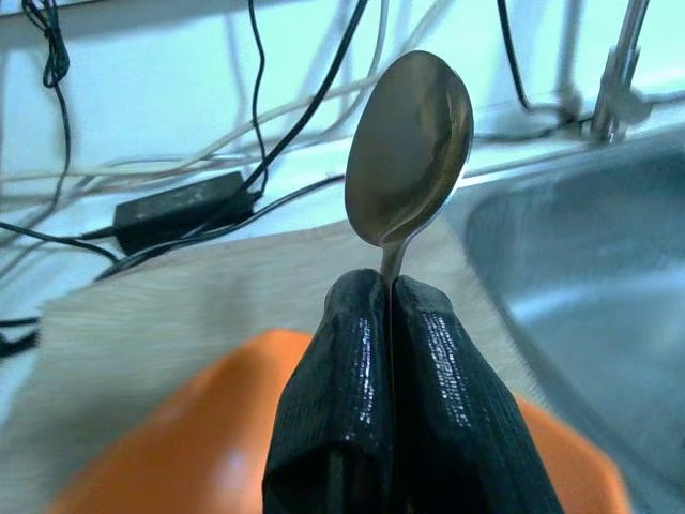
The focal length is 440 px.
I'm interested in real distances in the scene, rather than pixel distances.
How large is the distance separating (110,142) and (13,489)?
307 millimetres

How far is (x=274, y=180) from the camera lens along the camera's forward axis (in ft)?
1.54

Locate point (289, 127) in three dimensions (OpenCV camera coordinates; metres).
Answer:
(-0.058, -0.131, 0.437)

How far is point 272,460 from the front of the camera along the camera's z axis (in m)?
0.06

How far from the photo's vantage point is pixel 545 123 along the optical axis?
0.49m

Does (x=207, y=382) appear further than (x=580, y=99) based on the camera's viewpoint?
No

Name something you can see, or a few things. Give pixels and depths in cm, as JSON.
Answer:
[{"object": "metal spoon", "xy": [410, 149], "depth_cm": 12.2}]

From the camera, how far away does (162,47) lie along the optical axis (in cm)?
38.4

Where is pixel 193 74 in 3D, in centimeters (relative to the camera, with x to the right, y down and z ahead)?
(-14.4, -17.2, 40.2)

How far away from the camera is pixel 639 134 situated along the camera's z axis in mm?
472

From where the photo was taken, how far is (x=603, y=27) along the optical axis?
18.27 inches

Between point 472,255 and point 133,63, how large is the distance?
342 millimetres

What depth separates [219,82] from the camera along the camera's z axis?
0.41 meters

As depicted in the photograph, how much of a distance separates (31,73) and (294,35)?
0.23m

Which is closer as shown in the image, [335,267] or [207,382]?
[207,382]

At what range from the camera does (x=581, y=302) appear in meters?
0.51

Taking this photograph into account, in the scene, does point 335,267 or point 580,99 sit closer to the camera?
point 335,267

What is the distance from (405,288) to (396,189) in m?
0.04
